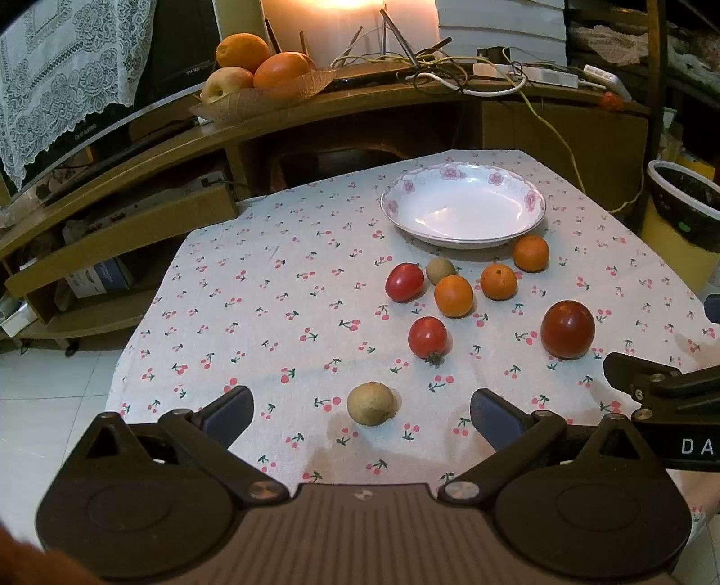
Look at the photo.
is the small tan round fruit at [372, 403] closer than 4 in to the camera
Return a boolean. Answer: false
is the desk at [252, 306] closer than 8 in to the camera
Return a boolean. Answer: false
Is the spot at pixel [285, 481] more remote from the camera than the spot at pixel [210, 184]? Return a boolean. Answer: false
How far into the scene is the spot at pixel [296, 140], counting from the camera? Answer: 20.4 in
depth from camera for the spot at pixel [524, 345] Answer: 9.0 in
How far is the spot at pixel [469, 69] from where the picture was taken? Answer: 25.2 in
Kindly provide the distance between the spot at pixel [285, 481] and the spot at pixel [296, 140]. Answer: 20.6 in
